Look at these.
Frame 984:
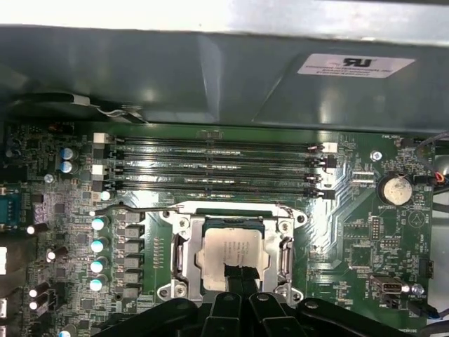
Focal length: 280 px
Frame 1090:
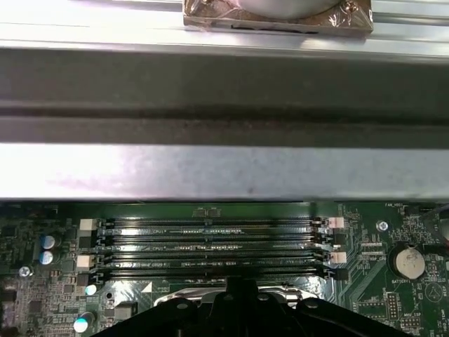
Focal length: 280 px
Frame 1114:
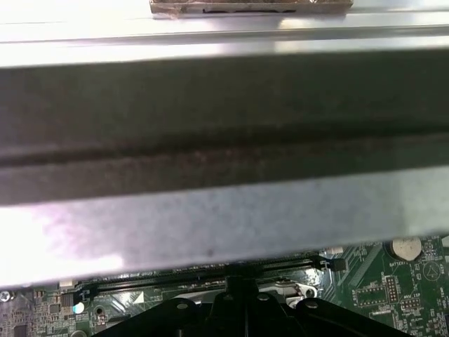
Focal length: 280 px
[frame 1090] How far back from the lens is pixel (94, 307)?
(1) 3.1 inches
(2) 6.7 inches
2
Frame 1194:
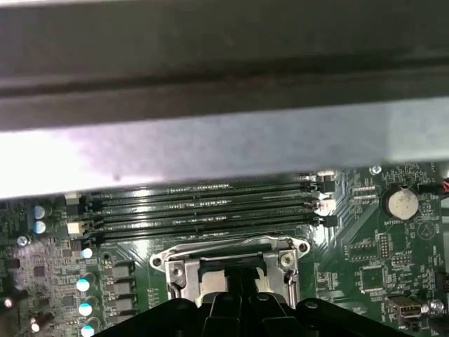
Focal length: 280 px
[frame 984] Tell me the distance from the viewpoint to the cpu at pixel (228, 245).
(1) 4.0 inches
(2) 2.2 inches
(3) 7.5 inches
3
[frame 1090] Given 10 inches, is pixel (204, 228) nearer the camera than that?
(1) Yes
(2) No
1
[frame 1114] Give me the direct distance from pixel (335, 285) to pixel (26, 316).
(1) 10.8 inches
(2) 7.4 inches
2
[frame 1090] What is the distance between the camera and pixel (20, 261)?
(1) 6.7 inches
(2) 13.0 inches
1
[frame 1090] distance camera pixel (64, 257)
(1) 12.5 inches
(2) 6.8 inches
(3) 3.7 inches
2
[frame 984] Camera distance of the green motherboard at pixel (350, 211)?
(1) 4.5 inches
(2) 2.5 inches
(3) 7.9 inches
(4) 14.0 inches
3
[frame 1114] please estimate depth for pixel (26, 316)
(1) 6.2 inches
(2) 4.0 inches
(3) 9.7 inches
1
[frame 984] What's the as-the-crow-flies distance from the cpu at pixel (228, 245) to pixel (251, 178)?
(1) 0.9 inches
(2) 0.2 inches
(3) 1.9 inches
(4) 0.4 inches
3
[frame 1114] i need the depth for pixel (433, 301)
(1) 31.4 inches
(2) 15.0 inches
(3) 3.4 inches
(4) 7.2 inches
4
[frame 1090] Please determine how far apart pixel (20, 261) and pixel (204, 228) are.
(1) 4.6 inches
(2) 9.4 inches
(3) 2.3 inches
1
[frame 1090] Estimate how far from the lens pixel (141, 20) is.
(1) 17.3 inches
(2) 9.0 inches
2
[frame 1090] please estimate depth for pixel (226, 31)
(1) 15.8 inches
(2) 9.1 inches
2
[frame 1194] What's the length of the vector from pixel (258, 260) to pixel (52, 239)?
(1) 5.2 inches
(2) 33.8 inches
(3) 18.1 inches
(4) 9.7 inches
1
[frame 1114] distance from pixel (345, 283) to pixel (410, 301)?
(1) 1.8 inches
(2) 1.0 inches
1
